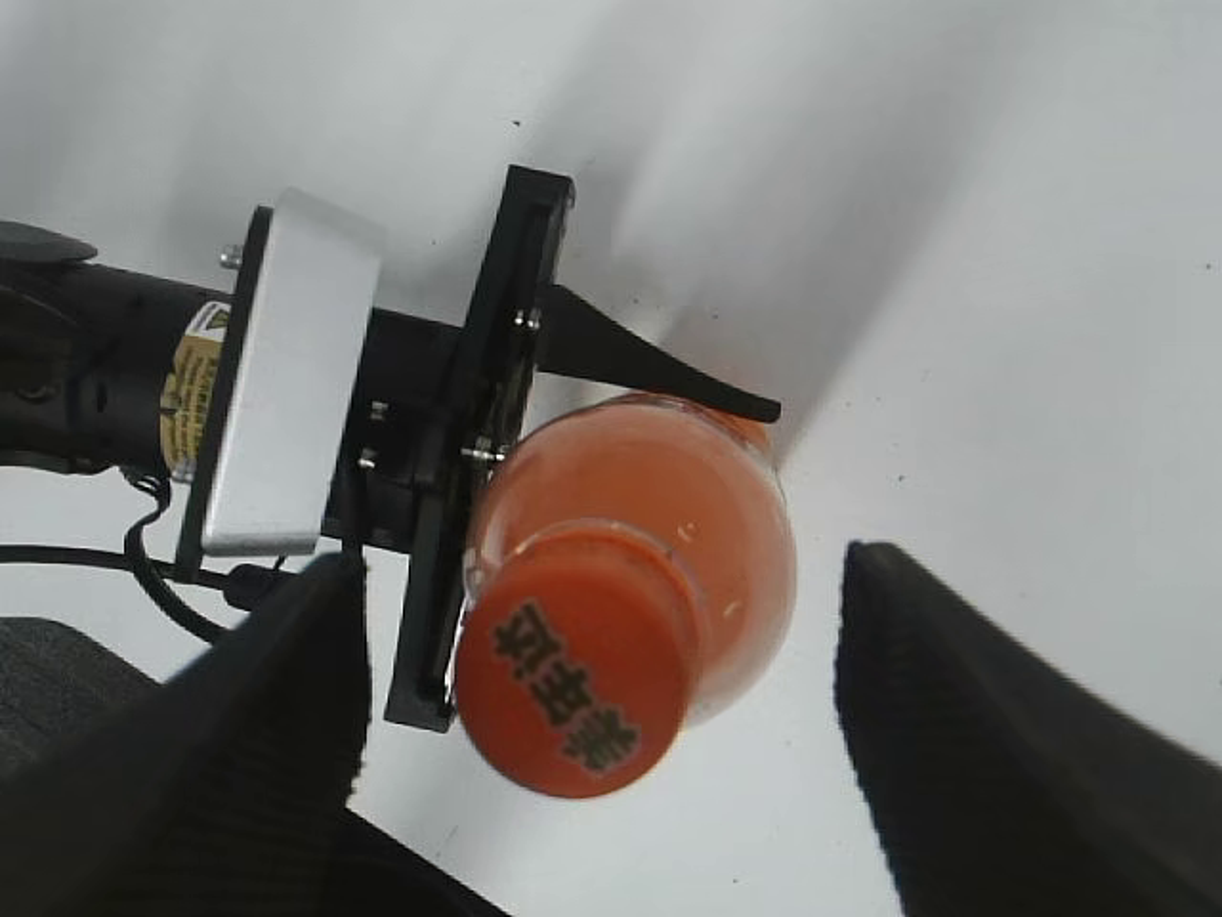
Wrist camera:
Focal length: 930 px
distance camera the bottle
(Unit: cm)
approx. 11.5 cm
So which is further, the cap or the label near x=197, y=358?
the label
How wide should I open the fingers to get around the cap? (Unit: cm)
approx. 2.8 cm
